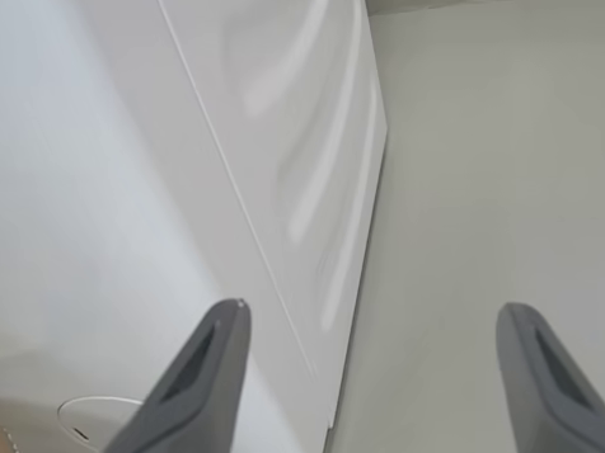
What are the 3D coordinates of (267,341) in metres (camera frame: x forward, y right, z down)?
(0.339, -0.018, 0.061)

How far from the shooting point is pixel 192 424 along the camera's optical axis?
0.263 feet

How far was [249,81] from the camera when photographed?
324 mm

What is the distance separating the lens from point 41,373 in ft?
1.21

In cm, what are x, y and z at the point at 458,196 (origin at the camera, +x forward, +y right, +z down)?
(61.1, 15.4, -3.0)

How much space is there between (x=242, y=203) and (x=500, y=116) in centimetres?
46.9

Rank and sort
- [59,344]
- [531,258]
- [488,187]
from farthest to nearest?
[488,187] > [531,258] > [59,344]

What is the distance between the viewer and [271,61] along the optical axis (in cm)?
35.3

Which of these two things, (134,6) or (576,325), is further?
(576,325)

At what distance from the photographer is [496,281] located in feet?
1.71

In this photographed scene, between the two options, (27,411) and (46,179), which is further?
(27,411)

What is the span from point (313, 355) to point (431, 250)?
0.20 metres

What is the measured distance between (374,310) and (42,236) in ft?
1.02

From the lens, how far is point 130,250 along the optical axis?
275 millimetres

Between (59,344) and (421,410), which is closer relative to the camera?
(59,344)

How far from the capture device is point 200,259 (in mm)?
275

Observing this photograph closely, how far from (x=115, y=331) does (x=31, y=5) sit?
0.17 m

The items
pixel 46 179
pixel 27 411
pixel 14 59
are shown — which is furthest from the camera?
pixel 27 411

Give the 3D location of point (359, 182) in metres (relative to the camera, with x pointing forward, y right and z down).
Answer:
(0.556, 0.051, -0.039)

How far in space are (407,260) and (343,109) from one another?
0.15 metres

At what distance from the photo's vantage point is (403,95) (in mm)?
763

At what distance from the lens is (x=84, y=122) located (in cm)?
22.9

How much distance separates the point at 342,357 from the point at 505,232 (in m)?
0.20
